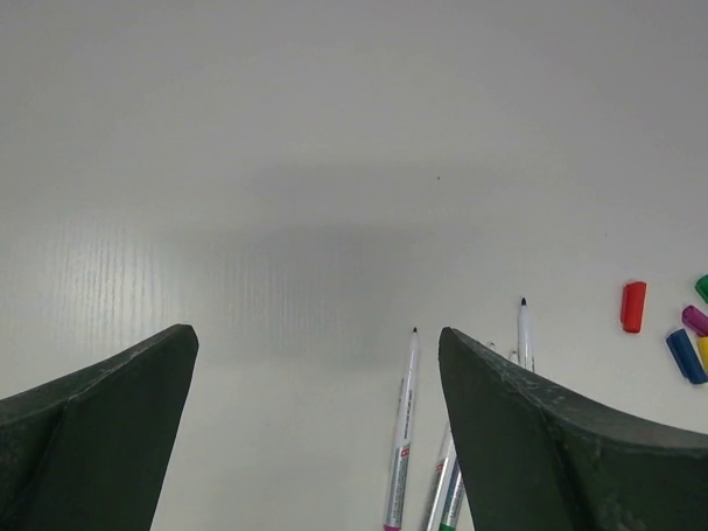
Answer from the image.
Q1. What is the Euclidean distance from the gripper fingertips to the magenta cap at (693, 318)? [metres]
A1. approx. 0.356 m

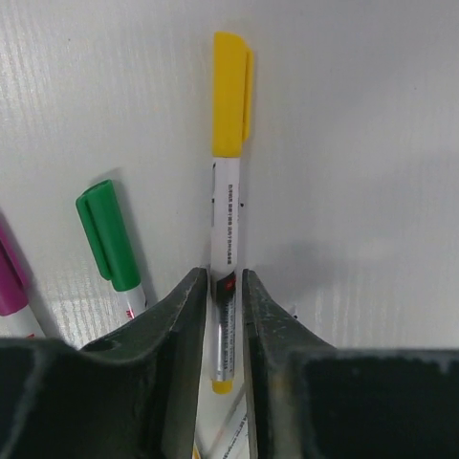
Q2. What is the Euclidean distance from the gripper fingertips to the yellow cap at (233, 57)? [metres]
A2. approx. 0.081 m

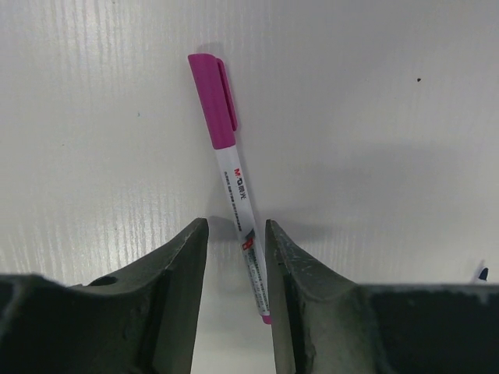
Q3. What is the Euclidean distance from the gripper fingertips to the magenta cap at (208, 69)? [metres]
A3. approx. 0.075 m

